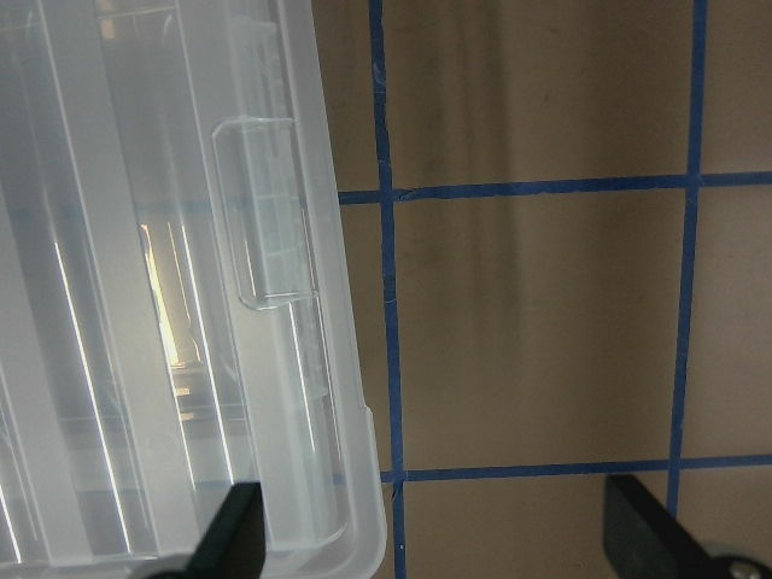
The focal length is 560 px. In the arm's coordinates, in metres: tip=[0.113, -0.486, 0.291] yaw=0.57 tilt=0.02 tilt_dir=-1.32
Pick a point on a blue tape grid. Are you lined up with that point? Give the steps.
Blue tape grid: pixel (692, 180)
Where the gripper would land: (407, 312)
Error right in the image ~ 0.222 m
Error up in the image ~ 0.099 m
Image right, in the arm's axes = (cos(yaw), sin(yaw)) = (cos(0.57), sin(0.57)) = (0.842, 0.540)
Image up, in the arm's axes = (-sin(yaw), cos(yaw)) = (-0.540, 0.842)
Move = error right * image right + error up * image up = 0.222 * (0.842, 0.540) + 0.099 * (-0.540, 0.842) = (0.133, 0.203) m
Target = tip + move = (0.113, -0.486) + (0.133, 0.203) = (0.246, -0.283) m
Distance to move = sqrt(0.133**2 + 0.203**2) = 0.243 m
Lined up (within 0.02 m)? 0.243 >= 0.02, so no
